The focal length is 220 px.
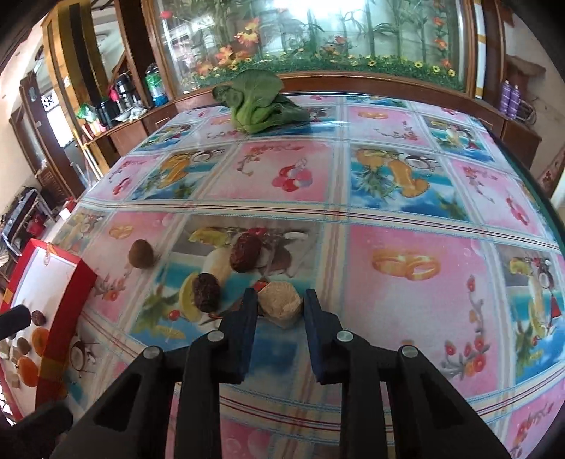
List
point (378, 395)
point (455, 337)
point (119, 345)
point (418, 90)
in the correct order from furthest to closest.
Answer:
point (418, 90) → point (119, 345) → point (455, 337) → point (378, 395)

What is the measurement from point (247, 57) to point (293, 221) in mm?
1199

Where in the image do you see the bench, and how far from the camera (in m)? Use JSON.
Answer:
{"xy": [416, 248], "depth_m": 0.138}

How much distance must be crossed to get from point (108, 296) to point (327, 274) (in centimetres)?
19.0

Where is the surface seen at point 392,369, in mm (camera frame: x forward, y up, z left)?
(61, -47, -41)

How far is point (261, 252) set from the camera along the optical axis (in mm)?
156

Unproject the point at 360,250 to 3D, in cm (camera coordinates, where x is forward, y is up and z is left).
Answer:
(14.5, -0.8, -5.6)

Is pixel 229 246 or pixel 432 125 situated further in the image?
pixel 432 125

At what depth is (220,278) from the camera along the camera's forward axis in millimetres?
148

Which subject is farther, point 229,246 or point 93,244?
point 93,244

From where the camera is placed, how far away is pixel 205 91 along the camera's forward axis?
0.98 m

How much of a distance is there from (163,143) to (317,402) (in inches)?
18.52

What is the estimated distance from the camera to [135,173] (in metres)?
0.30

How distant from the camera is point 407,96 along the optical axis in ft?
2.55

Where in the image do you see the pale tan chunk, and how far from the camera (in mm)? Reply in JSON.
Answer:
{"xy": [280, 304], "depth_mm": 112}

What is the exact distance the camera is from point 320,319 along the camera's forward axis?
3.59 inches

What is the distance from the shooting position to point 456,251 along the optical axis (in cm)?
12.8

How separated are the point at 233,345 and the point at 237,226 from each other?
0.381ft

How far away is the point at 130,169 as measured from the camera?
317mm
